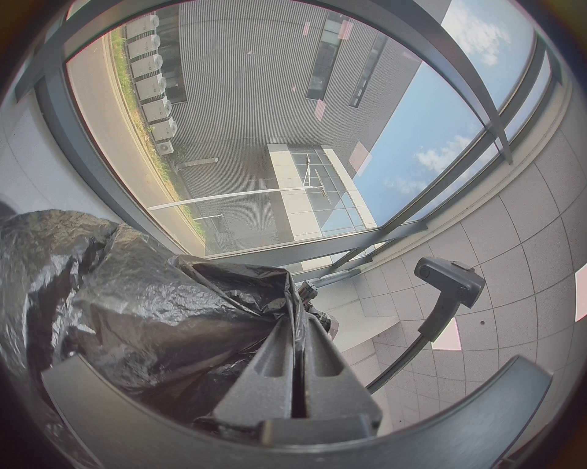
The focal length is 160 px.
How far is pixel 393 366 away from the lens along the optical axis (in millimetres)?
239
